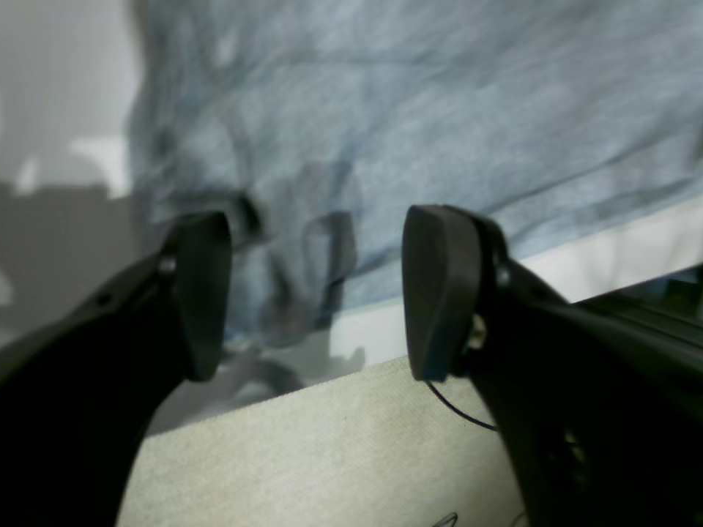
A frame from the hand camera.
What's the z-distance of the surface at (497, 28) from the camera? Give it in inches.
Approximately 6.4 inches.
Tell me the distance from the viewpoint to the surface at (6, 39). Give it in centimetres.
Approximately 10.6 centimetres.
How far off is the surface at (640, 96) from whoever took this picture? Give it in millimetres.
Approximately 196 millimetres.
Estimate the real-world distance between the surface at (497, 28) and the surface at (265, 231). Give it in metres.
Approximately 0.123 metres.
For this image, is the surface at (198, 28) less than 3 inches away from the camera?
No.
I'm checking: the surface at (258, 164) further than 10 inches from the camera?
No.
